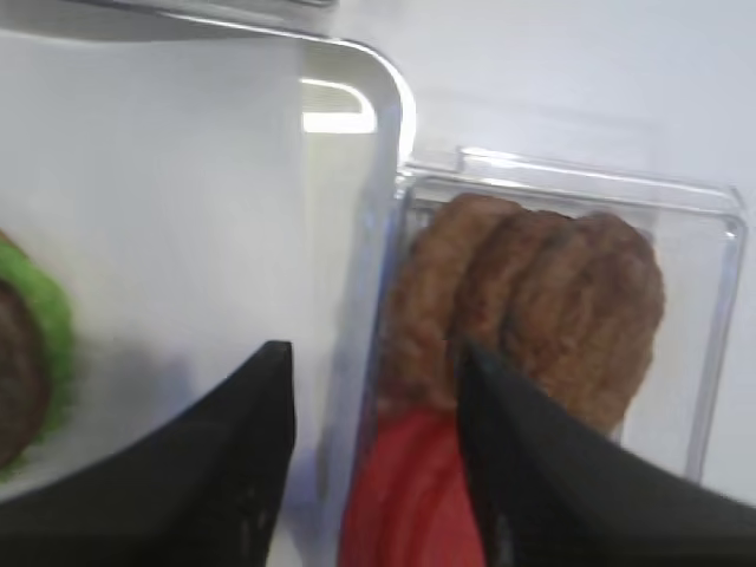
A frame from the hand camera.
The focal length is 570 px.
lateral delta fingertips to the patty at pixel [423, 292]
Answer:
Right by 1.6 centimeters.
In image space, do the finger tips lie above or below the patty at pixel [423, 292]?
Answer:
Below.
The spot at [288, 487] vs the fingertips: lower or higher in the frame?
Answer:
Lower.
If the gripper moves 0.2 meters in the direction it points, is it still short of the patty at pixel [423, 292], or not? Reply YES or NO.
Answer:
NO.
